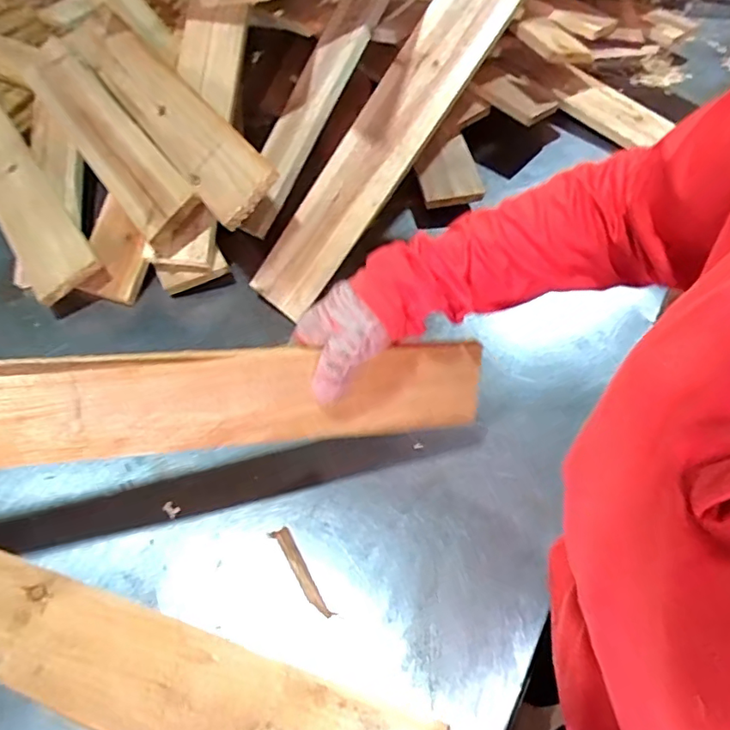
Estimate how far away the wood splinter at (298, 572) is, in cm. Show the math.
Opposite edges: (277, 530), (329, 617)
Actual span ≈ 9.1 cm
Span in pixels = √((329 − 277)² + (617 − 530)²) = 101 px
Focal length ≈ 530 px
Depth = focal length × actual span / span in pixels = 530 × 9.1 / 101 = 47.8 cm
